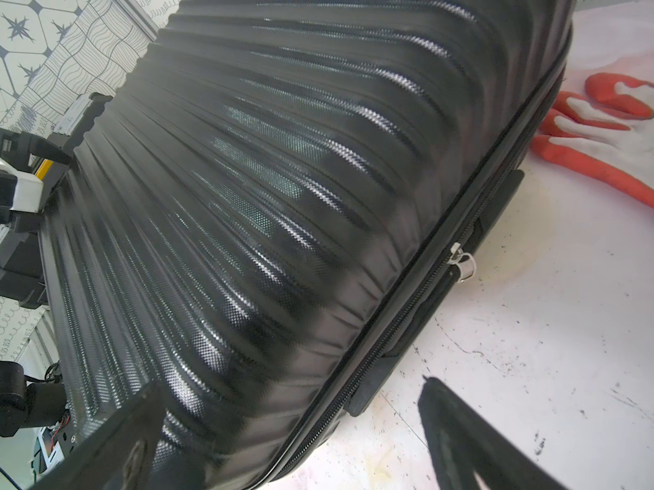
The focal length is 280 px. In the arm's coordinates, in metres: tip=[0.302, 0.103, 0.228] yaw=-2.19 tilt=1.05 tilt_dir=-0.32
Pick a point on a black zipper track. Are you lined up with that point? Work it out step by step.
Black zipper track: pixel (336, 405)
Going straight down, the gripper lands at: (391, 404)
Gap right in the image ≈ -0.016 m
Gap up in the image ≈ -0.002 m
Image right, in the arm's axes = (cos(yaw), sin(yaw)) = (cos(-2.19), sin(-2.19)) = (-0.580, -0.814)
Image up, in the arm's axes = (-sin(yaw), cos(yaw)) = (0.814, -0.580)
Move = gap right × image right + gap up × image up = -0.016 × (-0.580, -0.814) + (-0.002) × (0.814, -0.580) = (0.008, 0.014) m
Target = tip + move = (0.302, 0.103) + (0.008, 0.014) = (0.310, 0.117) m
Distance to move = √(0.008² + 0.014²) = 0.016 m
Lined up (within 0.02 m)? 0.016 < 0.02, so yes
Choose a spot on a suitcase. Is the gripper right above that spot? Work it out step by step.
Suitcase: pixel (287, 188)
Going straight down, the gripper lands at: (391, 404)
Gap right in the image ≈ 0.005 m (measured parallel to the ground, though from here the point appears left of the landing spot)
Gap up in the image ≈ 0.074 m
Image right, in the arm's axes = (cos(yaw), sin(yaw)) = (cos(-2.19), sin(-2.19)) = (-0.580, -0.814)
Image up, in the arm's axes = (-sin(yaw), cos(yaw)) = (0.814, -0.580)
Move = gap right × image right + gap up × image up = 0.005 × (-0.580, -0.814) + 0.074 × (0.814, -0.580) = (0.057, -0.047) m
Target = tip + move = (0.302, 0.103) + (0.057, -0.047) = (0.359, 0.056) m
Distance to move = √(0.057² + (-0.047)²) = 0.074 m
Lined up (within 0.02 m)? 0.074 ≥ 0.02, so no
